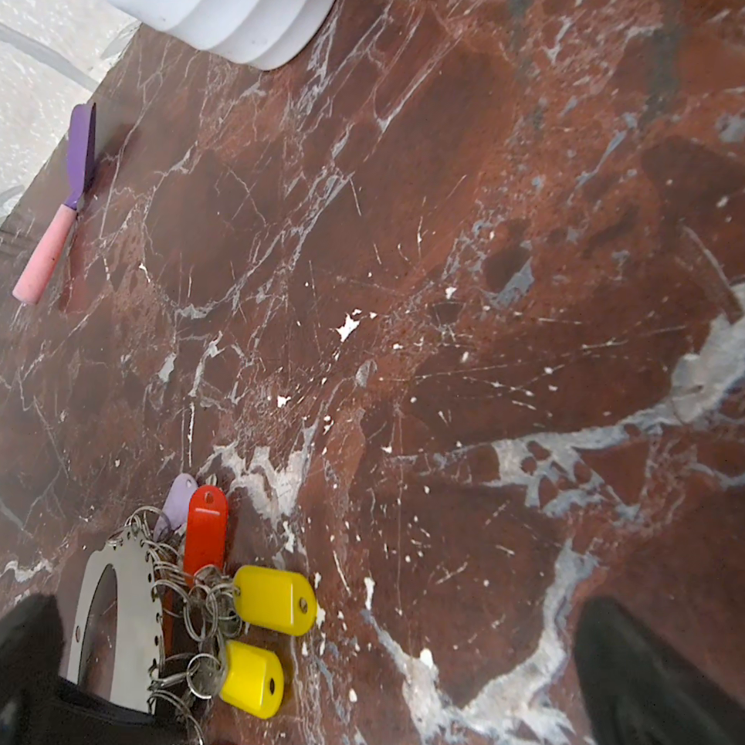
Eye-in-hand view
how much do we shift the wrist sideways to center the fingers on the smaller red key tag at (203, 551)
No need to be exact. left 2 in
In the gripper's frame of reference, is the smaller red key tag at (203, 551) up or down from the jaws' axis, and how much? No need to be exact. down 5 in
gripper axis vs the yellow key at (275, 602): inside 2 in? no
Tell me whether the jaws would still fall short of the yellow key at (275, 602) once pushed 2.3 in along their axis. yes
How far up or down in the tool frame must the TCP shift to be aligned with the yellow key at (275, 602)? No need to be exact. down 4 in
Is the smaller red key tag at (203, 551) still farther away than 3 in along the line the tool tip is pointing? yes
